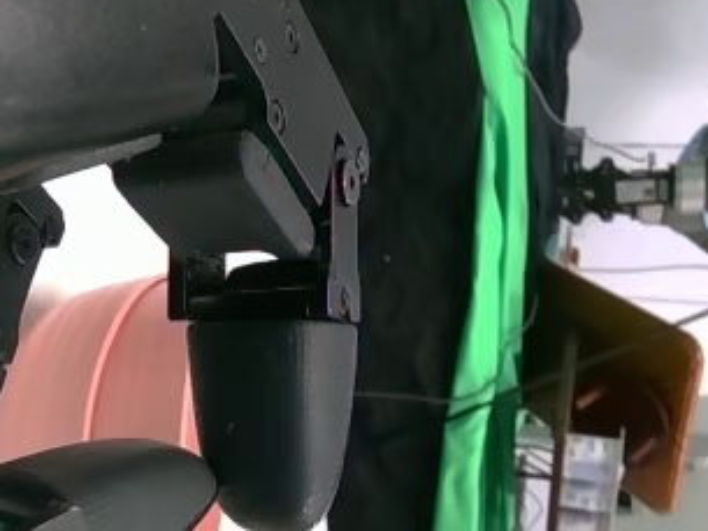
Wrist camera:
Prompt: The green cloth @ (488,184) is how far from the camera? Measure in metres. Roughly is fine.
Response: Somewhere near 0.97m.

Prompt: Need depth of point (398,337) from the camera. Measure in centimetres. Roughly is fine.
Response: It's about 105cm away.

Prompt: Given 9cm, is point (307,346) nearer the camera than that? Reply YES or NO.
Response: NO

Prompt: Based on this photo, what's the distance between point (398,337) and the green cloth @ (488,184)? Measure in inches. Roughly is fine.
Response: approx 8in

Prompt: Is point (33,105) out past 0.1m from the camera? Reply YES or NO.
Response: NO

